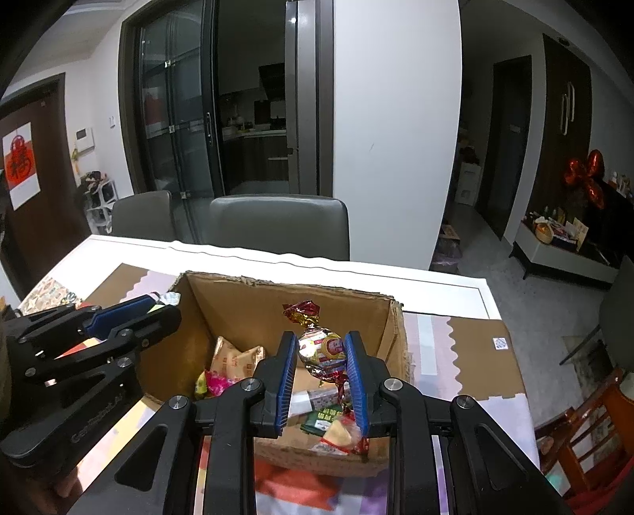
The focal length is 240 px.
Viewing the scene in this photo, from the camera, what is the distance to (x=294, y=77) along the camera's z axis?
1072 millimetres

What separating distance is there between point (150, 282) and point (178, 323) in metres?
0.456

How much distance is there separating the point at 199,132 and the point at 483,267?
2.378 meters

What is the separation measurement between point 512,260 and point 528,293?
0.510m

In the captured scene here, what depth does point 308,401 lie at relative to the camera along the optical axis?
243 millimetres

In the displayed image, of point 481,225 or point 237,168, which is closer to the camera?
point 481,225

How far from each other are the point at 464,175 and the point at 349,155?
2504 millimetres

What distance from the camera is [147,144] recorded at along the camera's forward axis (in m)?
1.314

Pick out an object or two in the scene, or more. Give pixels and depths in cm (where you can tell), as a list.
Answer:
- wooden chair [587, 428]
- beige packet [234, 359]: 26.9 cm
- green pack [325, 420]: 23.4 cm
- red-and-gold foil candy [321, 349]: 11.0 cm

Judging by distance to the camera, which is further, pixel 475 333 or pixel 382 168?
pixel 382 168

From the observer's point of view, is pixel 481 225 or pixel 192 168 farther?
pixel 481 225

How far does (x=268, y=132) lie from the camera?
2.905 meters

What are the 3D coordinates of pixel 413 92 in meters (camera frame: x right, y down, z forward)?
(0.420, -0.816, 0.822)

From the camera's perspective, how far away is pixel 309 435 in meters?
0.236

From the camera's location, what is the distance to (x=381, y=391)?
2.99 inches

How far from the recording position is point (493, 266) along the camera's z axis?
176.1cm

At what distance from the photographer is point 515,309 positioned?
1.343m

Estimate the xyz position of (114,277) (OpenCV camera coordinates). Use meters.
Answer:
(-0.565, 0.012, 0.492)
